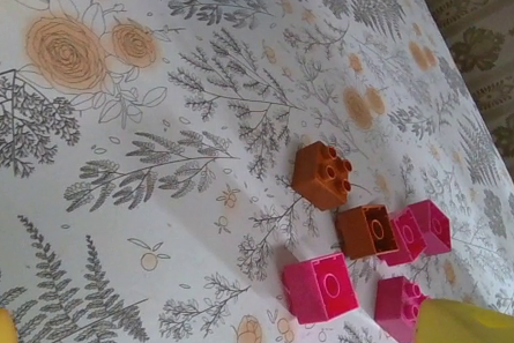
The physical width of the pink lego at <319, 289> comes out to thirty-six millimetres.
